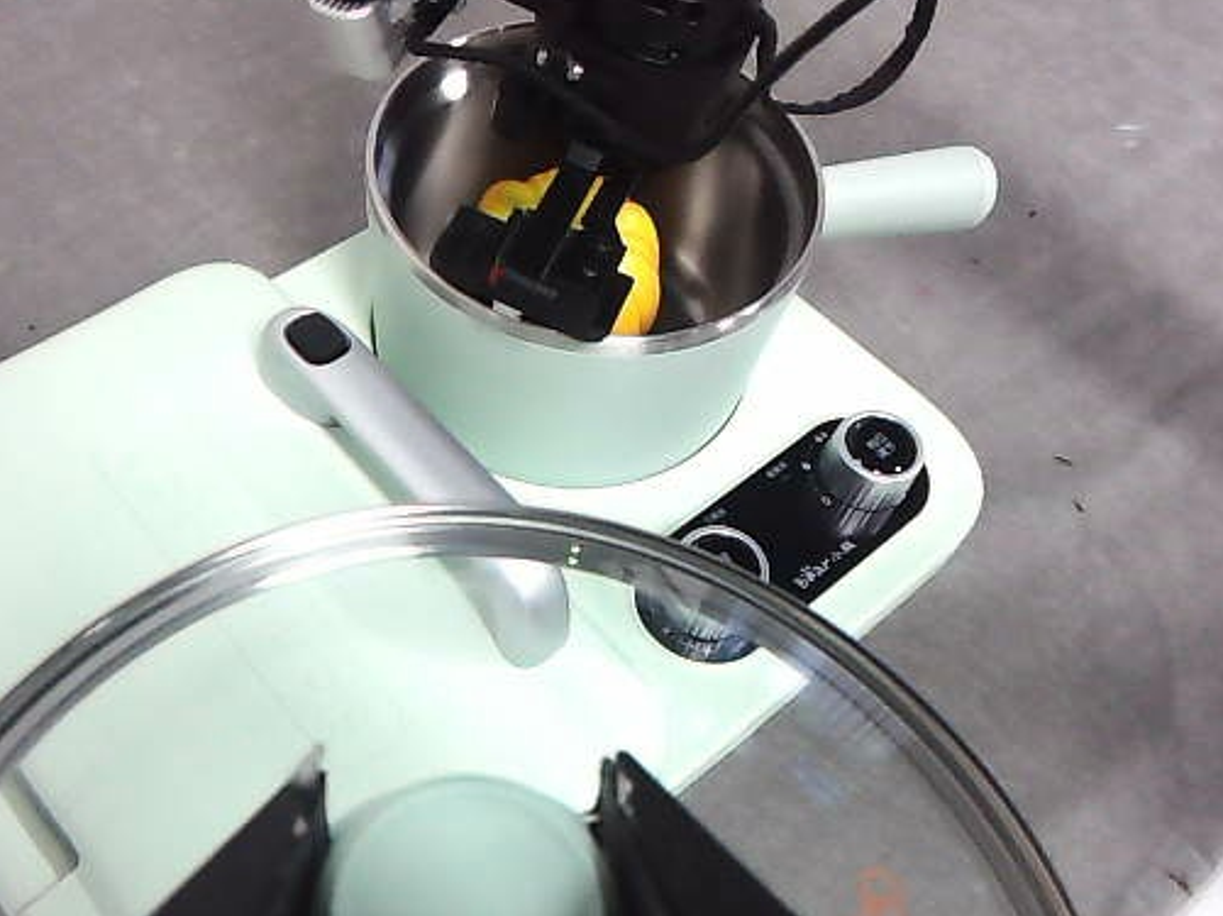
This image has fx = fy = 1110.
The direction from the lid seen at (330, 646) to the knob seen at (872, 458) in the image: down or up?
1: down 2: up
2
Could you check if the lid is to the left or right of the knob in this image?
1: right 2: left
2
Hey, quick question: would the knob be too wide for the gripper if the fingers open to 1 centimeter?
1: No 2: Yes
2
